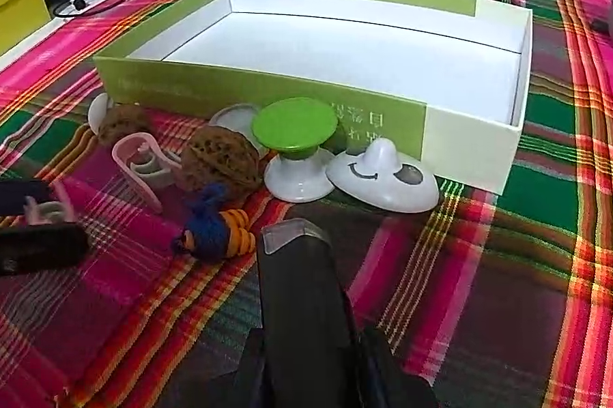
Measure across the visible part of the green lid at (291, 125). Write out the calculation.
True size ≈ 3.3 cm
Edges: (252, 132), (337, 118)
Size in pixels = √((337 − 252)² + (132 − 118)²) = 86 px
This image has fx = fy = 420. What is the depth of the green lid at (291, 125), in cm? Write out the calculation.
Distance from the camera = focal length × true size / size in pixels = 420 × 3.3 / 86 = 16.1 cm
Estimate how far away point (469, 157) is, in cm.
15.8
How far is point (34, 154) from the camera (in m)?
0.225
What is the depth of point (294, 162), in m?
0.162
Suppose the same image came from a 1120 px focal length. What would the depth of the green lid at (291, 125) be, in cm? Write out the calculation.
Distance from the camera = focal length × true size / size in pixels = 1120 × 3.3 / 86 = 43.0 cm
